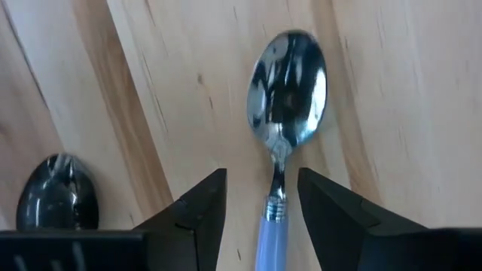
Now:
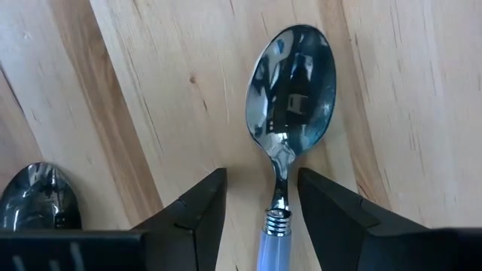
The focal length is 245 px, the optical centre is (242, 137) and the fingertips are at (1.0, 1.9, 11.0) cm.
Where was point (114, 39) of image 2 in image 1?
[130, 42]
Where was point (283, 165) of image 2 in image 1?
[281, 156]
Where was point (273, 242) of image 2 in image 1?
[272, 228]
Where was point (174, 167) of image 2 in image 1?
[182, 160]
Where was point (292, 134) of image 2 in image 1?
[288, 128]
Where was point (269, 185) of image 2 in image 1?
[268, 174]
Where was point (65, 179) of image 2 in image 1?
[83, 169]
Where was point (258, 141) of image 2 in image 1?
[258, 135]
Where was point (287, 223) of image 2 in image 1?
[284, 207]
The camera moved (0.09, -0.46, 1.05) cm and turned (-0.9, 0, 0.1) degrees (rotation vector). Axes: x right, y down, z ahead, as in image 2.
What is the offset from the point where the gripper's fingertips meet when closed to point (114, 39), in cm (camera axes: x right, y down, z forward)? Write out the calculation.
Same point in image 1: (130, 42)
Lens distortion: small
With the camera's turn undone = (130, 42) rotated by (0.9, 0, -0.1) degrees = (129, 38)
Disparity in x = 129 − 114 = 15 px
Pixels from centre = 129 − 242 = -113 px
Depth = (focal length × move right − pixels from centre × move ahead) / disparity = (245 × 0.09 − (-113) × 1.05) / 15 = (22.05 − (-118.65)) / 15 = 140.7 / 15 = 9.4 cm
Right of the camera = (x − centre x) × depth / focal length = (114 − 242) × 9.4 / 245 = -4.9 cm
Down from the camera = (y − centre y) × depth / focal length = (39 − 137) × 9.4 / 245 = -3.8 cm
From the fingertips = (right, down, depth) − fingertips = (-4.9, -3.8, 9.4) − (1.0, 1.9, 11.0) = (-5.9, -5.7, -1.6) cm
Between the fingers? no
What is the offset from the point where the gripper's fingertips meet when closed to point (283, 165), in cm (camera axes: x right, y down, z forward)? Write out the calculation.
Same point in image 1: (281, 156)
Lens distortion: small
With the camera's turn undone = (281, 156) rotated by (0.9, 0, -0.1) degrees = (281, 152)
Disparity in y = 152 − 165 = -13 px
Pixels from centre = 152 − 137 = 15 px
Depth = (focal length × move down − pixels from centre × move ahead) / disparity = (245 × (-0.46) − 15 × 1.05) / (-13) = (-112.7 − 15.75) / (-13) = -128.45 / (-13) = 9.9 cm
Right of the camera = (x − centre x) × depth / focal length = (283 − 242) × 9.9 / 245 = 1.7 cm
Down from the camera = (y − centre y) × depth / focal length = (165 − 137) × 9.9 / 245 = 1.1 cm
From the fingertips = (right, down, depth) − fingertips = (1.7, 1.1, 9.9) − (1.0, 1.9, 11.0) = (0.7, -0.8, -1.1) cm
Between the fingers? maybe
